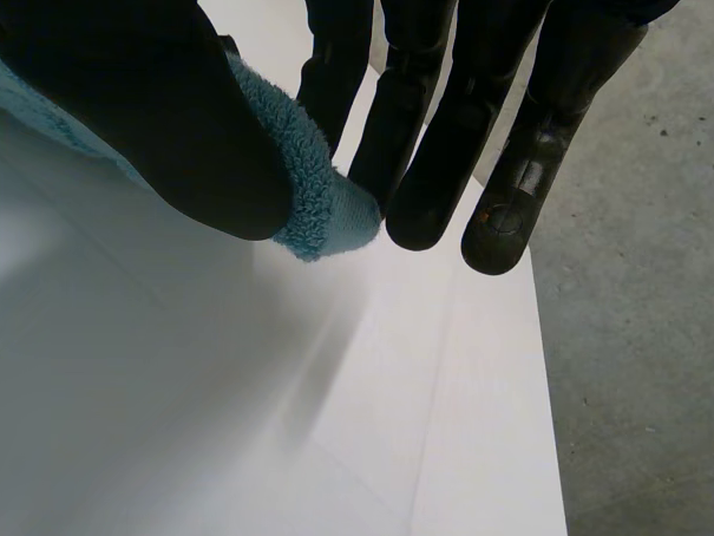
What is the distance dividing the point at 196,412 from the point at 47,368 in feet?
0.15

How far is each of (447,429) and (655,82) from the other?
0.53 m

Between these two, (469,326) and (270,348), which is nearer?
(270,348)

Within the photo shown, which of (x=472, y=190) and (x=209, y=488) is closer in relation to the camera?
(x=209, y=488)

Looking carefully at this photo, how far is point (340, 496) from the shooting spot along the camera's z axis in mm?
181

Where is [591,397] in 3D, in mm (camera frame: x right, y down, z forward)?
(395, 217, 788)

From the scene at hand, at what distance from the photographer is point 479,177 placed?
0.66m

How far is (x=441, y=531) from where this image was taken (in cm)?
21.4

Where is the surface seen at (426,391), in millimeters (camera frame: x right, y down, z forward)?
(39, 70, 265)

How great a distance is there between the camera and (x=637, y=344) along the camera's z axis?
719 mm

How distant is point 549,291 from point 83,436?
697 millimetres

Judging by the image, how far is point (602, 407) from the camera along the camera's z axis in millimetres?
792

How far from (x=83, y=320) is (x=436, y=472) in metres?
0.18

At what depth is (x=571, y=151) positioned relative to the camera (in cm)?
61.6

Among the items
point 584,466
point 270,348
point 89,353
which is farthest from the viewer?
point 584,466

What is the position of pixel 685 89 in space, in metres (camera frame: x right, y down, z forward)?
(0.390, -0.213, 0.551)

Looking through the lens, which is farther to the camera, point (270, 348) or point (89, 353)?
point (270, 348)

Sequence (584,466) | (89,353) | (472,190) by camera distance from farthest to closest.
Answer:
1. (584,466)
2. (472,190)
3. (89,353)

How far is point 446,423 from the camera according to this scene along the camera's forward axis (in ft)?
0.86

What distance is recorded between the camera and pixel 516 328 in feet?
1.42

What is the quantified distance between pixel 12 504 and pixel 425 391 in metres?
0.20

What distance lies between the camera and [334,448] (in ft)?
0.63
